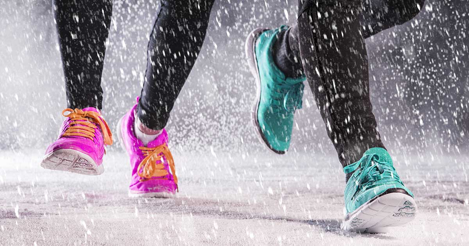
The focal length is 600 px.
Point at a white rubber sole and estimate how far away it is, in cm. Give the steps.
Position in the image: (257, 77)
Edge pixels: (251, 32), (270, 150)
Span in the image = √((270 − 251)² + (150 − 32)²) = 120 px
Real span ≈ 24.6 cm
Depth = focal length × real span ÷ span in the image = 600 × 24.6 ÷ 120 = 123.0 cm
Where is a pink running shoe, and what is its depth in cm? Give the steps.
Position in the image: (147, 161)
Edge pixels: (126, 114), (163, 196)
Span in the image = √((163 − 126)² + (196 − 114)²) = 90 px
Real span ≈ 17.5 cm
Depth = focal length × real span ÷ span in the image = 600 × 17.5 ÷ 90 = 116.7 cm
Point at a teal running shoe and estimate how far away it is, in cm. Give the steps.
Position in the image: (272, 91)
Edge pixels: (262, 28), (283, 153)
Span in the image = √((283 − 262)² + (153 − 28)²) = 127 px
Real span ≈ 25.3 cm
Depth = focal length × real span ÷ span in the image = 600 × 25.3 ÷ 127 = 119.5 cm
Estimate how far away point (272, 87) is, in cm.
118.2
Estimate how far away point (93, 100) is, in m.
1.08
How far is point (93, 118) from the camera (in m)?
1.05
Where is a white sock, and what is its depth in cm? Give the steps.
Position in the image: (143, 135)
Edge pixels: (133, 126), (152, 140)
Span in the image = √((152 − 133)² + (140 − 126)²) = 24 px
Real span ≈ 4.6 cm
Depth = focal length × real span ÷ span in the image = 600 × 4.6 ÷ 24 = 115.0 cm
